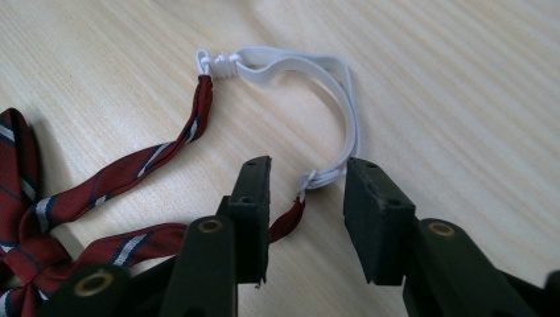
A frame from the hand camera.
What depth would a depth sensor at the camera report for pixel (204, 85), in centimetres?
Approx. 12.7 cm

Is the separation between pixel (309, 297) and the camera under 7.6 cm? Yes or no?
No

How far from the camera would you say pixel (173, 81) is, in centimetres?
Approx. 13.6 cm

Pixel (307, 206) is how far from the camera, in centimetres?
Approx. 12.5 cm

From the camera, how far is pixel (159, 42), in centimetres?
Approx. 13.9 cm

